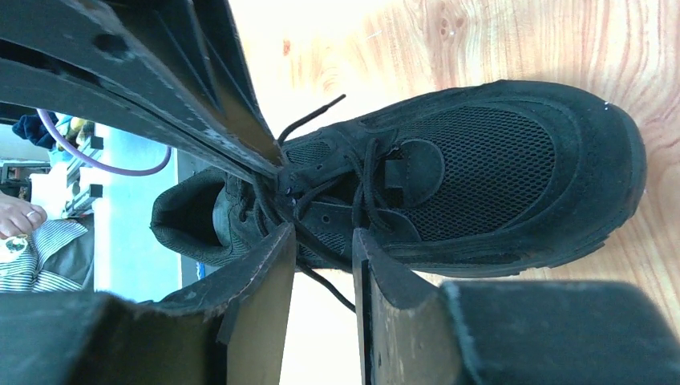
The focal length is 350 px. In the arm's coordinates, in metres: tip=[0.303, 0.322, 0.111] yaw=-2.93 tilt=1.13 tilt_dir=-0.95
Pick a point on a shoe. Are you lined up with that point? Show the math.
Shoe: at (487, 174)
Going straight down, the gripper lands at: (342, 231)
Gap right in the picture ≈ 0.061 m
Gap up in the picture ≈ 0.022 m
Picture right, in the arm's axes = (cos(yaw), sin(yaw)) = (cos(-2.93), sin(-2.93)) = (-0.978, -0.210)
Picture up, in the arm's axes = (-sin(yaw), cos(yaw)) = (0.210, -0.978)
Move = gap right * picture right + gap up * picture up = 0.061 * (-0.978, -0.210) + 0.022 * (0.210, -0.978) = (-0.055, -0.034) m
Target = tip + move = (0.303, 0.322) + (-0.055, -0.034) = (0.248, 0.288) m
Length of the move = sqrt((-0.055)^2 + (-0.034)^2) = 0.065 m
Lined up (within 0.02 m)? 0.065 >= 0.02, so no
